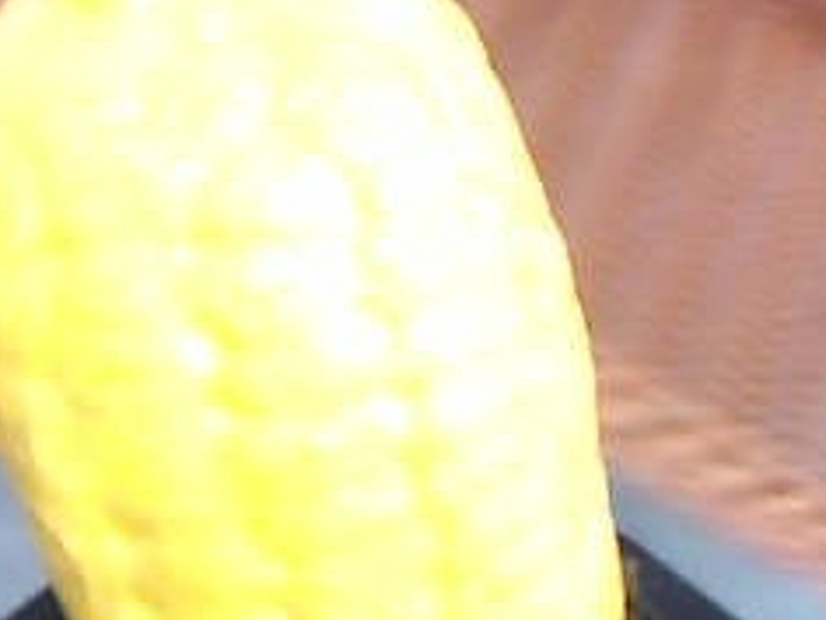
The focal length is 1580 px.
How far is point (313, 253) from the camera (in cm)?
8.4
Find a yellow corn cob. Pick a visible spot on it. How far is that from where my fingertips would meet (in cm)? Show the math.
Where the fingertips would meet: pixel (368, 590), depth ≈ 13.3 cm
Yellow corn cob: pixel (292, 478), depth ≈ 8.7 cm
Forward = object depth - fingertip depth = 8.7 - 13.3 = -4.6 cm
Right of the fingertips ≈ -0.4 cm
Down from the fingertips ≈ -1.5 cm
Straight-line distance = √(forward² + right² + down²) = √((-4.6)² + (-0.4)² + (-1.5)²) = 4.9 cm
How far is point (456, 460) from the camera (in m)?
0.090
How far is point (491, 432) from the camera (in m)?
0.091
